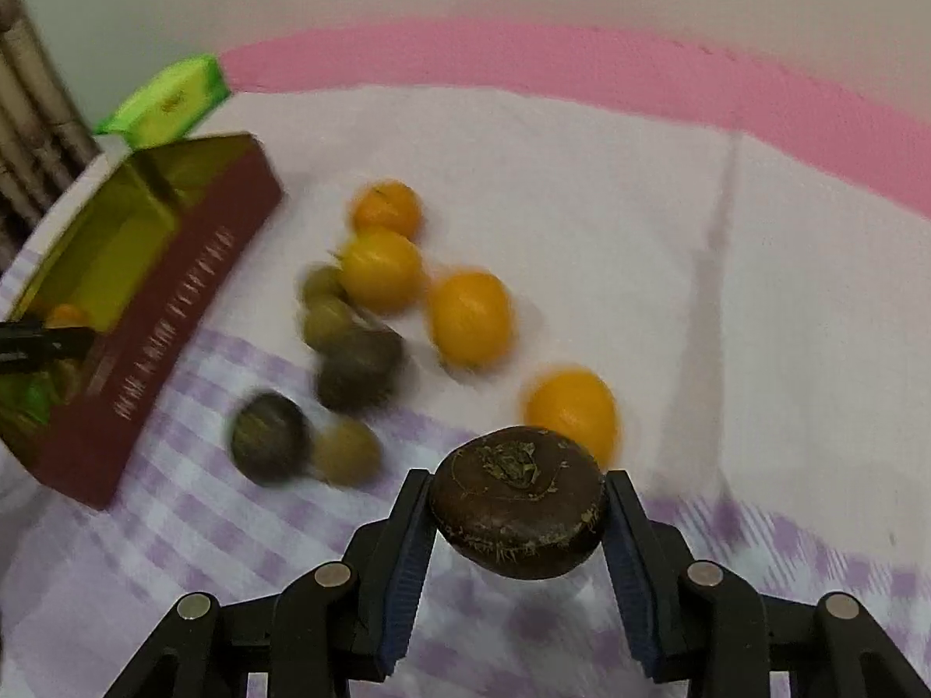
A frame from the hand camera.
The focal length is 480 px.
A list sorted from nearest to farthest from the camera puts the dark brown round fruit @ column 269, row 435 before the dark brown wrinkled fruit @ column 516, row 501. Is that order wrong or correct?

wrong

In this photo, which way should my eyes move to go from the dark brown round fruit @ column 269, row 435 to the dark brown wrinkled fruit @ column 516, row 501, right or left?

right

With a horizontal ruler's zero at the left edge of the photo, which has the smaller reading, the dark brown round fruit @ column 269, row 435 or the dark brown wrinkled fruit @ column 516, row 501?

the dark brown round fruit

